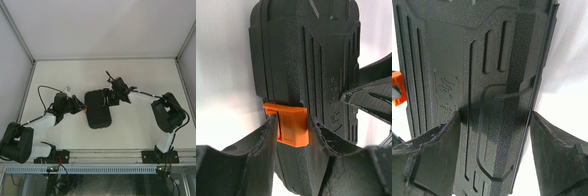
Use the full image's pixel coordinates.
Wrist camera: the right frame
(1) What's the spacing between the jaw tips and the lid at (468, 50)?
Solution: 6.3 cm.
